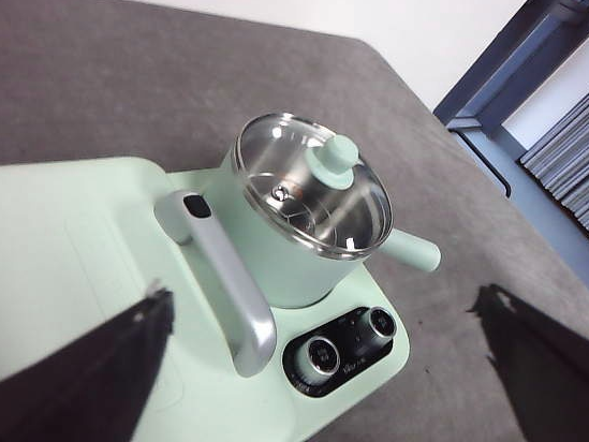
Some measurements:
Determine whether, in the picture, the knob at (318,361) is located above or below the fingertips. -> In the picture, the knob at (318,361) is below the fingertips.
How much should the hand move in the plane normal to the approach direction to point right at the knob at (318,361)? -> The sideways and vertical offset from the gripper's axis to the knob at (318,361) is 9 millimetres left and 196 millimetres down.
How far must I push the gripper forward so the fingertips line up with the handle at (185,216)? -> Roughly 210 millimetres ahead of the tips.
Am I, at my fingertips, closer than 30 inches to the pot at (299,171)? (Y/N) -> Y
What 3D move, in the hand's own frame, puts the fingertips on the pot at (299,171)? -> In the gripper frame, the offset from the fingertips to the pot at (299,171) is 25 millimetres left, 65 millimetres down and 292 millimetres forward.
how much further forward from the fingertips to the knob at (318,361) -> 210 millimetres.
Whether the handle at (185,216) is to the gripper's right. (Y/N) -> N
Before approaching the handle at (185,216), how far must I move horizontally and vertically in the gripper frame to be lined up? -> The gripper should go 102 millimetres left and 70 millimetres down.
